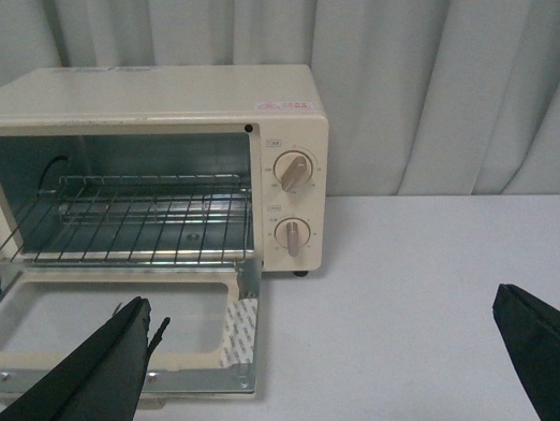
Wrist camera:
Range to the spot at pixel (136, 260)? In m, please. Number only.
0.425

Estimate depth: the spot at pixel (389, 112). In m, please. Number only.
0.549

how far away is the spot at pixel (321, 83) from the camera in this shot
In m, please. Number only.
0.521

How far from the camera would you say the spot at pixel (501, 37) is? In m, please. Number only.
0.479

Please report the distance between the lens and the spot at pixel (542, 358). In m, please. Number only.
0.087

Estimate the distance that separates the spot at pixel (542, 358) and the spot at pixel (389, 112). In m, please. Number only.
0.496

